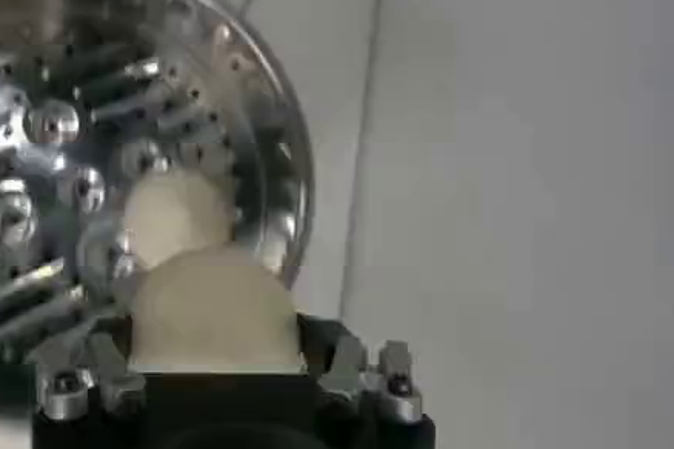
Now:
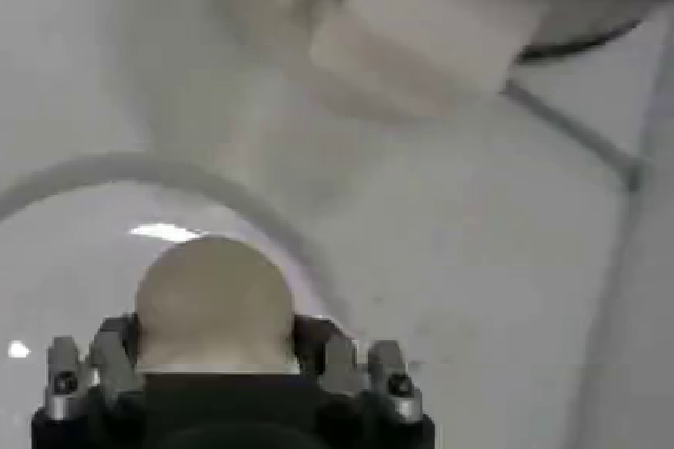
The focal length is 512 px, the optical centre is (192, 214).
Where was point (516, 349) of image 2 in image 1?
out of view
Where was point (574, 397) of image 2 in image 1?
out of view
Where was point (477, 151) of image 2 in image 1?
hidden
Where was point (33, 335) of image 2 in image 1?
out of view
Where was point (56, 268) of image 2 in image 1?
out of view
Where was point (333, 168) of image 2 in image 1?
hidden
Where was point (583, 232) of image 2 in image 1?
hidden
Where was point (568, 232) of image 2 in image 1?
hidden
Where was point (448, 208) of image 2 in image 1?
hidden
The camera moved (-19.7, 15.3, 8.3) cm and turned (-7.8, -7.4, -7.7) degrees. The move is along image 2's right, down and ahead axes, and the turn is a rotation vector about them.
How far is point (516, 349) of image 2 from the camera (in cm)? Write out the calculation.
Match in image 1: out of view, so can't triangulate
Depth ~ 43.1 cm
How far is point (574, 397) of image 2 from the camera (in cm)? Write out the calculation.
Match in image 1: out of view, so can't triangulate
Depth ~ 43.6 cm
